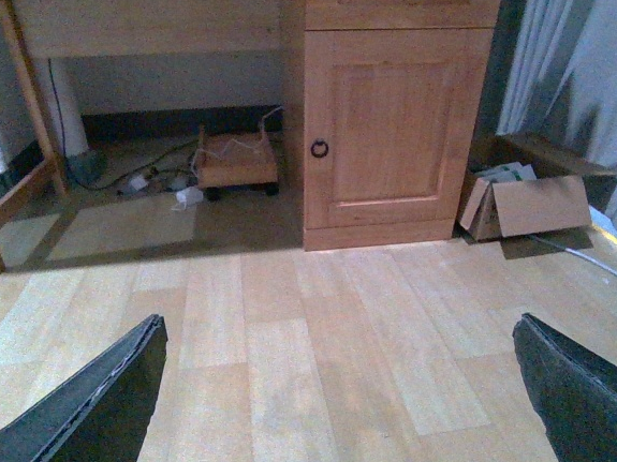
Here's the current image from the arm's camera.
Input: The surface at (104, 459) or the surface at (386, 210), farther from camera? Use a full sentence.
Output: Comparing the surface at (386, 210) and the surface at (104, 459), the more distant object is the surface at (386, 210).
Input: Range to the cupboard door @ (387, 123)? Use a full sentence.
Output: Seen from the camera, the cupboard door @ (387, 123) lies at a depth of 38.0 inches.
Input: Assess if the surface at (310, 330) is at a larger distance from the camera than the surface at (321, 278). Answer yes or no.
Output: no
